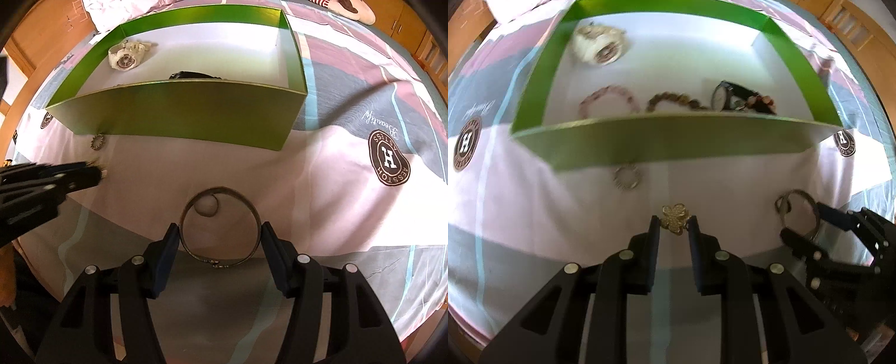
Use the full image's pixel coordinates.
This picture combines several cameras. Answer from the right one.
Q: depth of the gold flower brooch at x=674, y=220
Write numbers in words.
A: thirteen centimetres
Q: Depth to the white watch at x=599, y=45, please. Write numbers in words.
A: thirteen centimetres
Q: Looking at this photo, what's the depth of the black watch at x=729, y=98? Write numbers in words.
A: fifteen centimetres
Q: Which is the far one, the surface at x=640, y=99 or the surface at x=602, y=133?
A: the surface at x=640, y=99
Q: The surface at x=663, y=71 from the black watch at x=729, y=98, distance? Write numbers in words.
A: nine centimetres
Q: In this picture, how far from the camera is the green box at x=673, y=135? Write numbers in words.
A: eleven centimetres
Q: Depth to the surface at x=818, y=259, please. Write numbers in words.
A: ten centimetres
